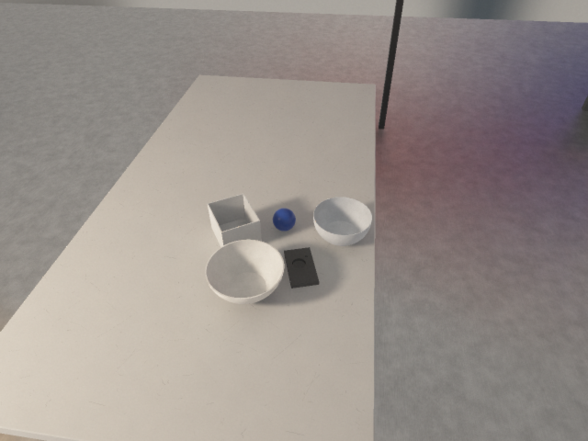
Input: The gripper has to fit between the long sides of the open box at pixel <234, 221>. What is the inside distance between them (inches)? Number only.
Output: 3.4
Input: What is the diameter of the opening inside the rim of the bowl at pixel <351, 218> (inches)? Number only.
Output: 5.3
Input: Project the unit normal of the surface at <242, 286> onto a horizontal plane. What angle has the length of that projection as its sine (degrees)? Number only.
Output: 0
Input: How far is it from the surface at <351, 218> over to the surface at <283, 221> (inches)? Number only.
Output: 6.9
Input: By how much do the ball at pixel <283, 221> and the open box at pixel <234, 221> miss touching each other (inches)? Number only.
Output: 1.7
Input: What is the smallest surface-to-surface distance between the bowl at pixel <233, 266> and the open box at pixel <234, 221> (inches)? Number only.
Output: 1.1
